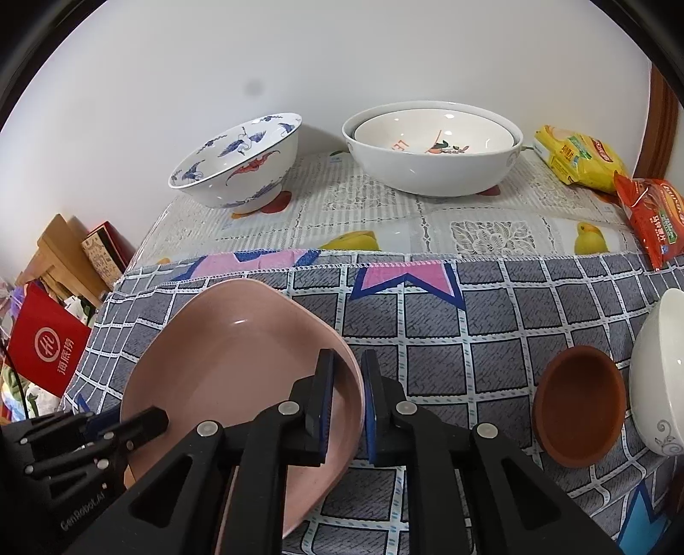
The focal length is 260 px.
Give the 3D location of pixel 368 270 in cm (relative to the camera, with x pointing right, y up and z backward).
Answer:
(1.6, 1.5, -19.7)

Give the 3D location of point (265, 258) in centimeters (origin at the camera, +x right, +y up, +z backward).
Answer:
(-7.1, 2.8, -22.0)

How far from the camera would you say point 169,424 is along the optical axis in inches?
5.06

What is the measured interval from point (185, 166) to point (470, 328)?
1.244ft

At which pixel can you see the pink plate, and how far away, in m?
[239, 367], 0.146 m

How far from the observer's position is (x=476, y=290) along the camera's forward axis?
0.17 meters

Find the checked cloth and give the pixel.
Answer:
(448, 341)

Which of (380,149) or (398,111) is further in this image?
(398,111)

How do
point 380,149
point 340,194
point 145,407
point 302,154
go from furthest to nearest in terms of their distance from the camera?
point 302,154
point 340,194
point 380,149
point 145,407

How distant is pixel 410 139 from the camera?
0.30 m

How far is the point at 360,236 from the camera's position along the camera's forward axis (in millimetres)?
223

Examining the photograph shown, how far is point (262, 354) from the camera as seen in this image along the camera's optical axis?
148 millimetres

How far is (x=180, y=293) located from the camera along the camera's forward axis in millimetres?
219

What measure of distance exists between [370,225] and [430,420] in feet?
0.65

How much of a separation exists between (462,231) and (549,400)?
0.15 m

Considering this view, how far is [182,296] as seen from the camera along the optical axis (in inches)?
8.54

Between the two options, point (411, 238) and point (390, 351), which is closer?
point (390, 351)

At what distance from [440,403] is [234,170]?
25.3 centimetres

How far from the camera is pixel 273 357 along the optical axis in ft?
0.48
